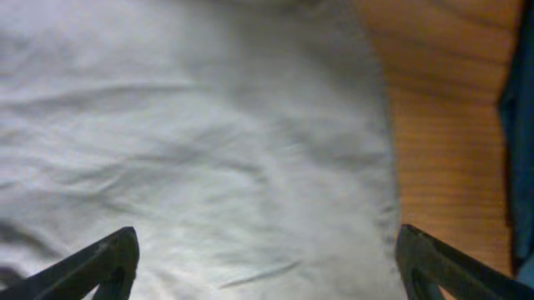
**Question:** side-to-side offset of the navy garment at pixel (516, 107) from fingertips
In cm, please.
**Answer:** Probably 16.6 centimeters to the right.

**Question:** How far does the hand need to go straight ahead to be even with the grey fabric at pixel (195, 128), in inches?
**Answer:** 3.9 inches forward.

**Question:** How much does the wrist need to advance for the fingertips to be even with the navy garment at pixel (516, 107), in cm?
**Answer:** Looks like 10.3 centimeters.

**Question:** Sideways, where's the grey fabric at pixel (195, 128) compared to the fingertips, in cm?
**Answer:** Looks like 4.7 centimeters to the left.

